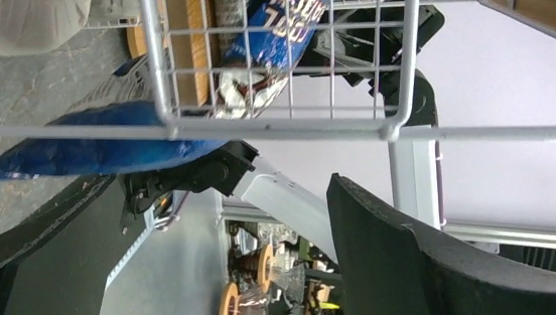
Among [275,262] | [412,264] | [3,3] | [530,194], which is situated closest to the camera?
[412,264]

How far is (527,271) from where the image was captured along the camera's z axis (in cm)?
7.6

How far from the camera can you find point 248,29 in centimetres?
14.0

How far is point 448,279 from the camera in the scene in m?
0.073

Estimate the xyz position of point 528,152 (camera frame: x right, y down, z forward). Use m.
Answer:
(0.467, -0.012, 0.875)

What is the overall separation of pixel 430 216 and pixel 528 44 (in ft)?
1.354

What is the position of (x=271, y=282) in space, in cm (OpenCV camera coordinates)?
(-2.2, 33.0, 118.7)

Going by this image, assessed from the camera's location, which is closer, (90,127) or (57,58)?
(90,127)

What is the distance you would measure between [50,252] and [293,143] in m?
0.881

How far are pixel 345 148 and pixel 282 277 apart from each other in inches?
17.10

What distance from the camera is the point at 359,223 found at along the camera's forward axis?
11.7 centimetres

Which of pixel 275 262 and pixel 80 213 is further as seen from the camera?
pixel 275 262

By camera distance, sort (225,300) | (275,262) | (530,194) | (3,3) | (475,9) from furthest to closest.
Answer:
(275,262) → (225,300) → (530,194) → (475,9) → (3,3)

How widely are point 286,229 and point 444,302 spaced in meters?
1.100

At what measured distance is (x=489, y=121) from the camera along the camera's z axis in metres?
0.863

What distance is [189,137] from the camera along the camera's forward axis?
145mm

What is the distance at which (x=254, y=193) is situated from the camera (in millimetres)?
630

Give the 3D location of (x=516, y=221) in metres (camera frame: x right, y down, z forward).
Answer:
(0.469, 0.126, 0.931)

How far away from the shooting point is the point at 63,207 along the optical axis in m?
0.103

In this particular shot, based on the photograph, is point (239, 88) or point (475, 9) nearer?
point (239, 88)

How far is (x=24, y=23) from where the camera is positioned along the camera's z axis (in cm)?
21.6
